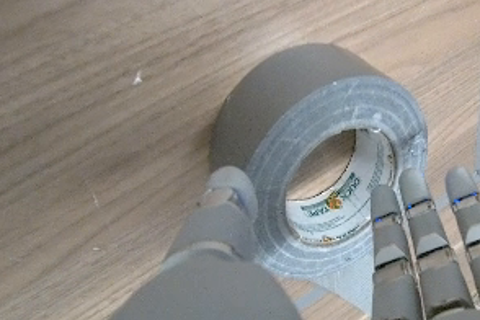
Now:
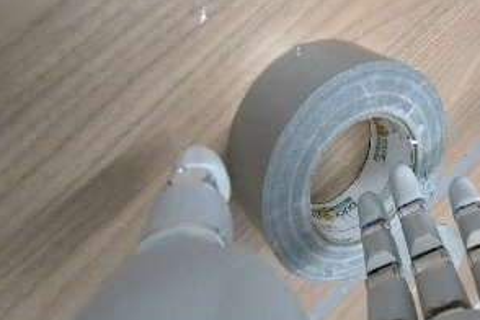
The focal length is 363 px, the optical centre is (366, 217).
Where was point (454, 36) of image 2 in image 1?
hidden
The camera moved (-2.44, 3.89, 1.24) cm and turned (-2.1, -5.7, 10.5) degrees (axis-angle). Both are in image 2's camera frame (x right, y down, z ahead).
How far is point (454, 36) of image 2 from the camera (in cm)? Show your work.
Match in image 1: hidden, so can't triangulate
Estimated depth ≈ 27.5 cm
